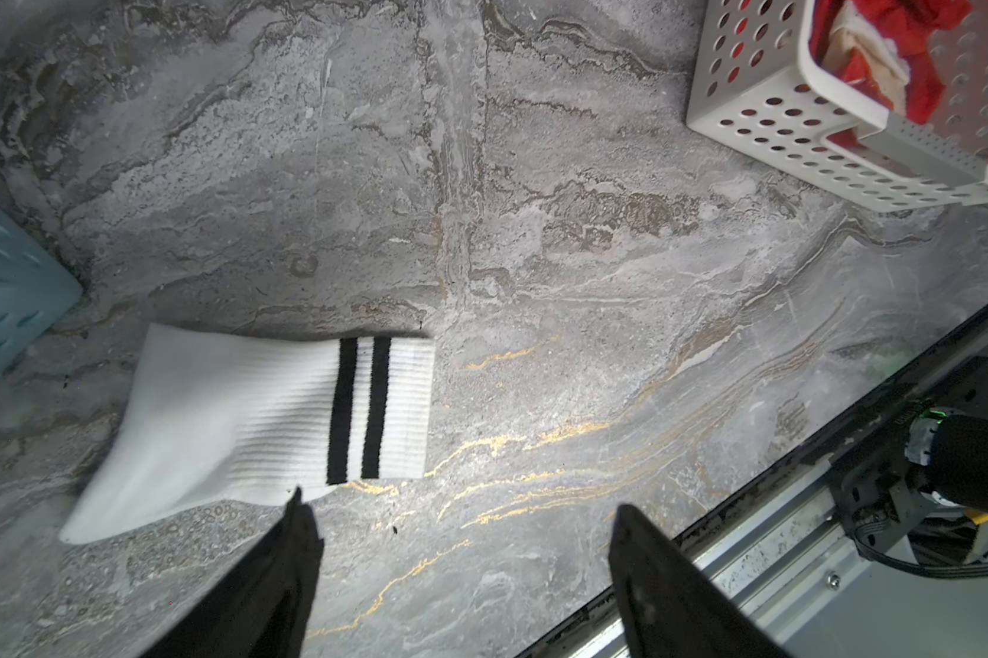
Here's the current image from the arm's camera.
[request] Would the white basket located at (x=768, y=104) have to move rightward in the picture to reach its centre?
[reply] no
[request] To spot the white sock located at (x=252, y=419) near the end of an edge-to-edge sweep of the photo, should the sweep begin at the right or left edge?
[reply] right
